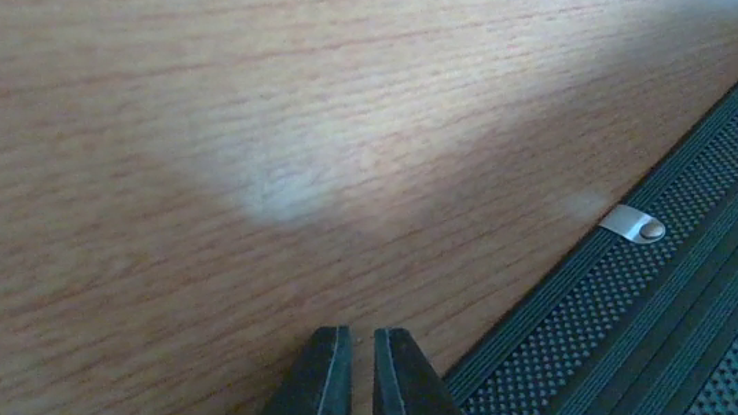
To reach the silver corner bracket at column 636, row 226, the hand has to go right.
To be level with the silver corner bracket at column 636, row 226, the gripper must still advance 0.05m.
